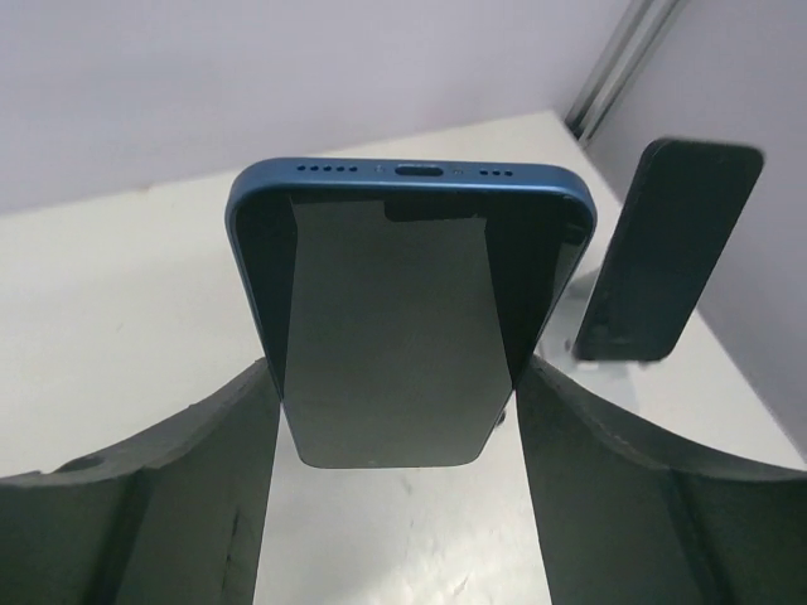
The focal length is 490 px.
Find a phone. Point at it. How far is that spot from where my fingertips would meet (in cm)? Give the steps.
Where the fingertips would meet: at (400, 367), depth ≈ 14.9 cm
Phone: at (405, 282), depth ≈ 10.5 cm
Ahead = object depth - fingertip depth = 10.5 - 14.9 = -4.4 cm
Right of the fingertips ≈ 0.1 cm
Down from the fingertips ≈ -2.3 cm
Total distance = √(ahead² + right² + down²) = √((-4.4)² + 0.1² + (-2.3)²) = 5.0 cm
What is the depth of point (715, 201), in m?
0.27
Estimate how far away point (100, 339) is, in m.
0.33
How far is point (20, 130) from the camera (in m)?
0.32
